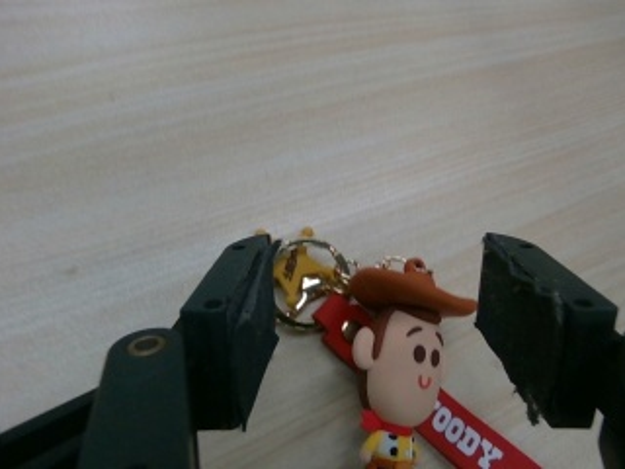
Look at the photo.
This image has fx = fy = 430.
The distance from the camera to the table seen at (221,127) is 16 cm.
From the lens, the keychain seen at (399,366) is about 12 cm away.
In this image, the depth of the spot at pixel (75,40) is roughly 16 cm.
